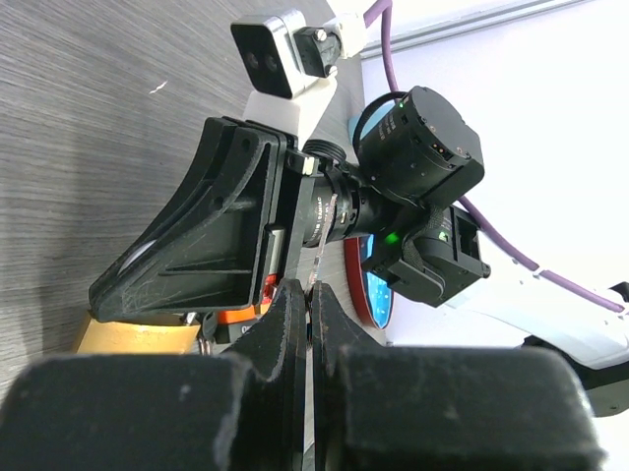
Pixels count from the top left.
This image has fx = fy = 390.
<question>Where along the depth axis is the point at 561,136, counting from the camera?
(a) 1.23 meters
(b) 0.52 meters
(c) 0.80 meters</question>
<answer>(c) 0.80 meters</answer>
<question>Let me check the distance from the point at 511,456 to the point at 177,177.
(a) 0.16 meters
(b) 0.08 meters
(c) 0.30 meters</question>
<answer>(c) 0.30 meters</answer>
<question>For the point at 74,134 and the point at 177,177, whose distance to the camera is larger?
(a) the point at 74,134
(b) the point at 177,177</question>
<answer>(b) the point at 177,177</answer>
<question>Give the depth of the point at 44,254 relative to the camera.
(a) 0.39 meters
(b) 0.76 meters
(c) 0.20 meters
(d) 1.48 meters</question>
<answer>(c) 0.20 meters</answer>
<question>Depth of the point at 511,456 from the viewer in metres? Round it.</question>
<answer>0.03 meters</answer>
